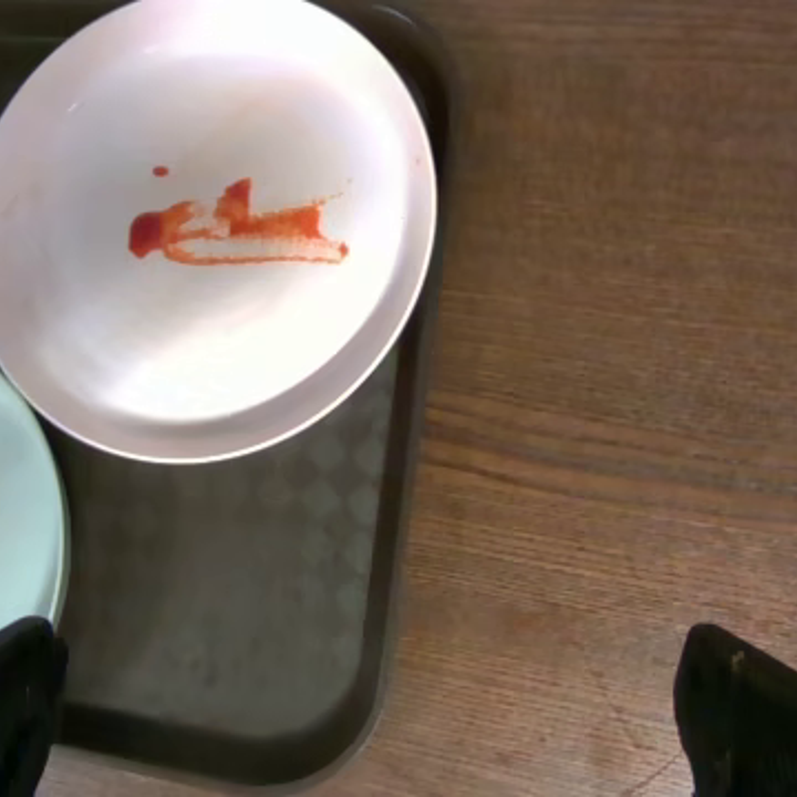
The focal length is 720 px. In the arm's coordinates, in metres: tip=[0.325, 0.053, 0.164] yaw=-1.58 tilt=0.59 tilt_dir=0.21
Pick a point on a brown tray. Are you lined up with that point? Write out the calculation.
Brown tray: pixel (242, 643)
Going straight down, the gripper lands at: (436, 557)
Gap right in the image ≈ -0.073 m
Gap up in the image ≈ -0.033 m
Image right, in the arm's axes = (cos(yaw), sin(yaw)) = (cos(-1.58), sin(-1.58)) = (-0.009, -1.000)
Image up, in the arm's axes = (-sin(yaw), cos(yaw)) = (1.000, -0.009)
Move = gap right * image right + gap up * image up = -0.073 * (-0.009, -1.000) + (-0.033) * (1.000, -0.009) = (-0.032, 0.073) m
Goal = tip + move = (0.325, 0.053) + (-0.032, 0.073) = (0.293, 0.126) m
Distance to move = sqrt((-0.032)^2 + 0.073^2) = 0.080 m
Lined up (within 0.02 m)? 0.080 >= 0.02, so no
